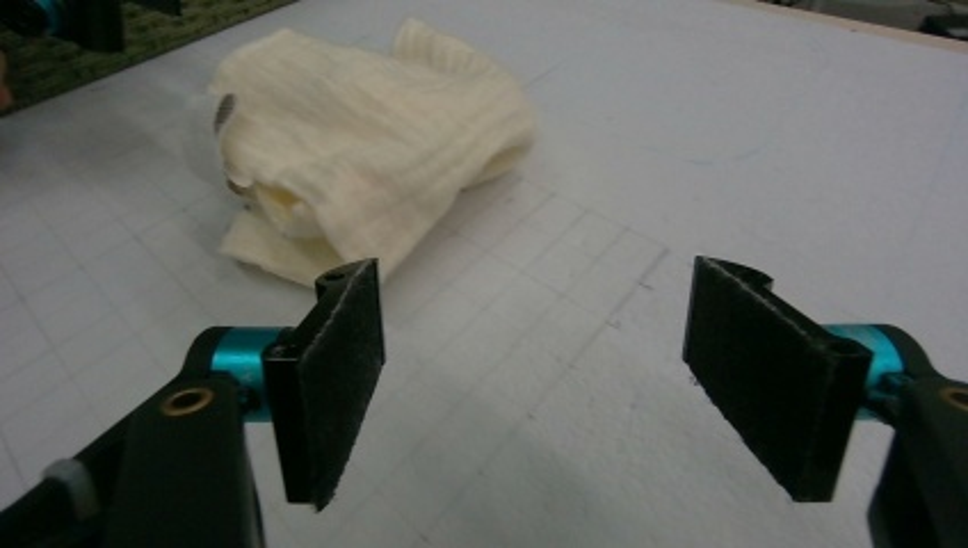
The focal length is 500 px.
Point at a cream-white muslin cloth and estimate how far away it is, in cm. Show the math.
Location: (364, 131)
Endpoints: (225, 162), (530, 140)
Size in pixels = √((530 - 225)² + (162 - 140)²) = 306 px
Physical size ≈ 11.9 cm
Distance from the camera = focal length × physical size / size in pixels = 500 × 11.9 / 306 = 19.4 cm
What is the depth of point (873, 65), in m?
0.298
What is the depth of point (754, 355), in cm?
7.8
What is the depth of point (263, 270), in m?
0.211
